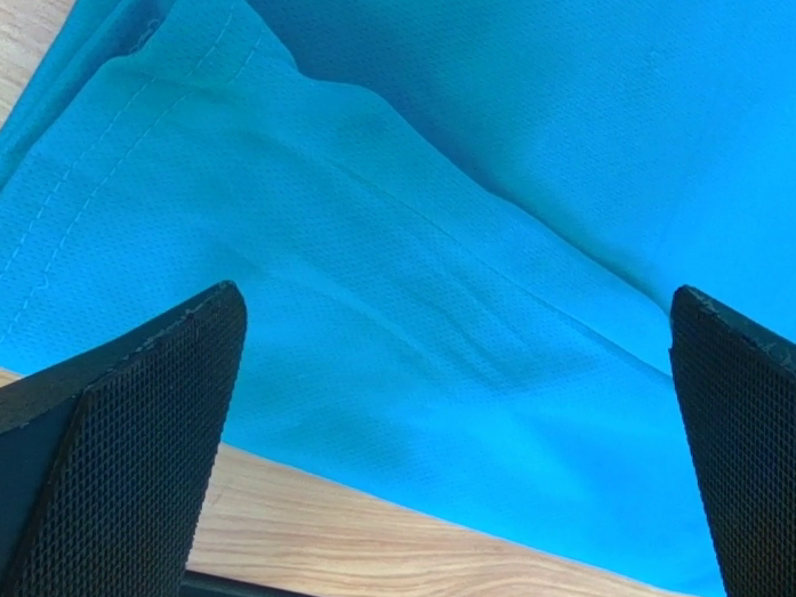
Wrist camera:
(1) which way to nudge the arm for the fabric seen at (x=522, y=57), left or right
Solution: Right.
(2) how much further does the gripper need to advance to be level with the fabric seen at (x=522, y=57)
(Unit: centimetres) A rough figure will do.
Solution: 6 centimetres.
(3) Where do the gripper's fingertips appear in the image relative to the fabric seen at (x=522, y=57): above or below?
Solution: Below.
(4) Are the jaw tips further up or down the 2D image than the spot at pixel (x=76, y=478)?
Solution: Up.
